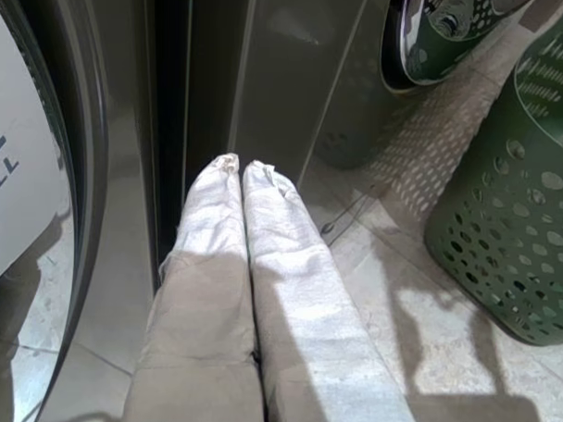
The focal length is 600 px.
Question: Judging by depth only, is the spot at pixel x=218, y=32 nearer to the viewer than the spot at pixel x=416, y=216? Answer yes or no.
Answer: yes

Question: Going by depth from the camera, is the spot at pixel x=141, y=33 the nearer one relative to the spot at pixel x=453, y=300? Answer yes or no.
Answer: yes

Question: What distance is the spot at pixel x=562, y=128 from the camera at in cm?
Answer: 92.3 centimetres

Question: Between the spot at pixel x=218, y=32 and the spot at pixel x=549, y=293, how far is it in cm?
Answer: 52.6 centimetres

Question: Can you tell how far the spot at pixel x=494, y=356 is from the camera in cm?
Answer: 77.4 centimetres

